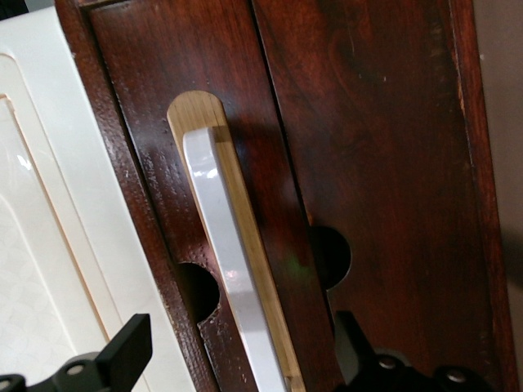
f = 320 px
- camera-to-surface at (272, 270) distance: 19 cm
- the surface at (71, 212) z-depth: 18 cm
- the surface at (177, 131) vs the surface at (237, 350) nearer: the surface at (177, 131)
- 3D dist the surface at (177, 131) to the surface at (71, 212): 8 cm
